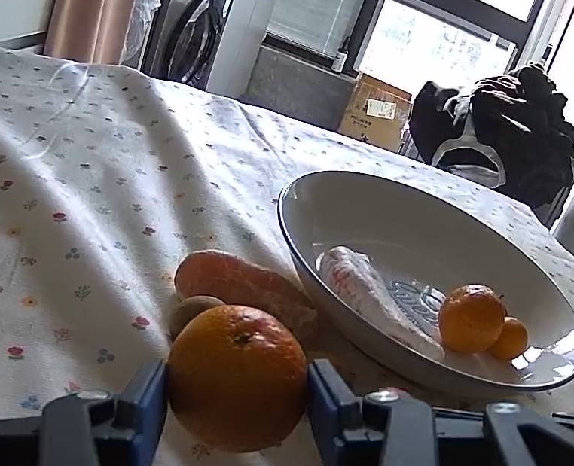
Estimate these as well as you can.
Input: which one closer to camera, the peeled citrus located at 246,282 or pixel 171,78?
a: pixel 171,78
b: the peeled citrus located at 246,282
Output: b
Input: which one closer to camera, pixel 23,254 or the white bowl located at 556,308?
a: pixel 23,254
b: the white bowl located at 556,308
Output: a
Input: which one closer to camera, the mandarin located at 471,317 or pixel 43,329?
a: the mandarin located at 471,317
b: pixel 43,329
Output: b
Input: which one closer to camera, pixel 129,251 or pixel 543,164?
a: pixel 129,251
b: pixel 543,164
Output: a
Input: which one closer to camera, the small kumquat located at 508,337 or pixel 160,97?
a: the small kumquat located at 508,337
b: pixel 160,97
Output: a
Input: Quick check: how far is the white bowl located at 556,308 from pixel 43,329?
a: 16 cm
b: 31 cm
Output: b
Input: Can you estimate how far the peeled citrus located at 246,282 is from the small kumquat located at 508,337?
a: 16 cm
b: 25 cm
Output: a
